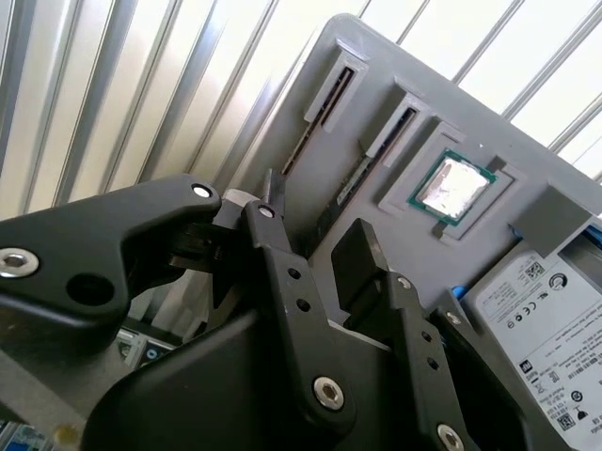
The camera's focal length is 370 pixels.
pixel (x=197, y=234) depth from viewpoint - 10.3 centimeters
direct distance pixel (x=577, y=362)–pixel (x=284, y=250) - 17.1 centimeters
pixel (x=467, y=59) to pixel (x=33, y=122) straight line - 23.9 centimeters
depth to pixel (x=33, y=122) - 20.7 centimeters
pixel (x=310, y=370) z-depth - 6.5 centimeters
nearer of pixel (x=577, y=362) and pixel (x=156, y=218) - pixel (x=156, y=218)
